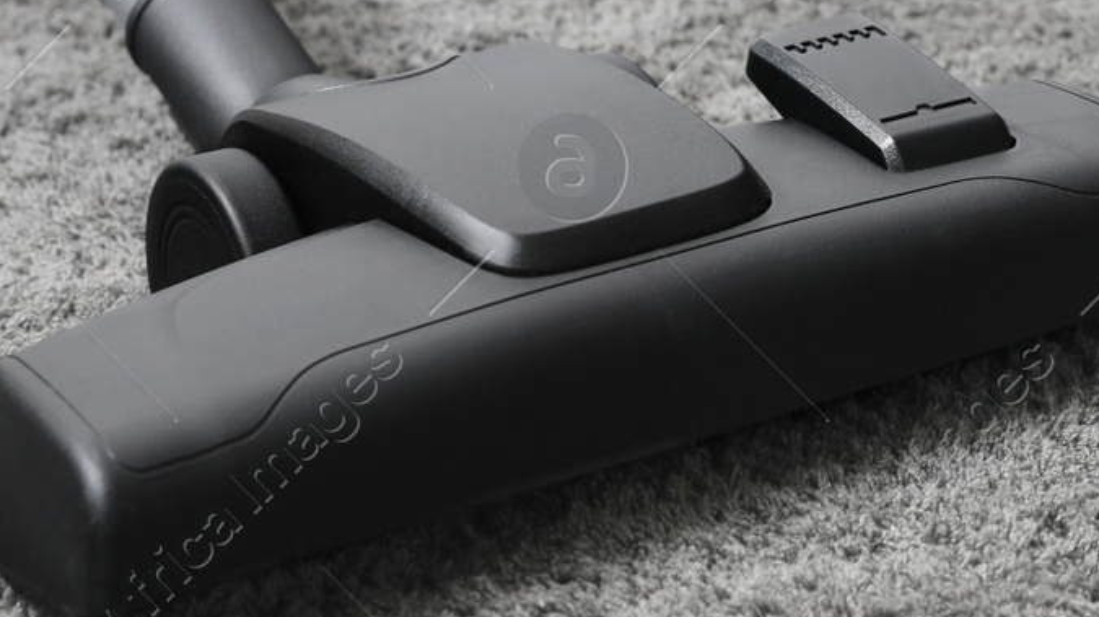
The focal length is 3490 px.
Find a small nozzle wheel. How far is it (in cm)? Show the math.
Location: (215, 215)
Edges: (150, 243), (280, 186)
Size in the image = sqrt((280 - 150)**2 + (243 - 186)**2) = 142 px
True size ~ 3.0 cm
Depth = focal length * true size / size in the image = 3490 * 3.0 / 142 = 73.7 cm
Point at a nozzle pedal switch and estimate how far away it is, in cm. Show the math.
Location: (873, 93)
Edges: (754, 46), (1011, 145)
Size in the image = sqrt((1011 - 754)**2 + (145 - 46)**2) = 275 px
True size ~ 6.0 cm
Depth = focal length * true size / size in the image = 3490 * 6.0 / 275 = 76.1 cm
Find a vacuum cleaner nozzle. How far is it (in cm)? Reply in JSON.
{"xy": [551, 295], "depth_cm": 68.7}
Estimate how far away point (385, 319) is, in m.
0.677
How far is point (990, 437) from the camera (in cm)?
73.5
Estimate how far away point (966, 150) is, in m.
0.743
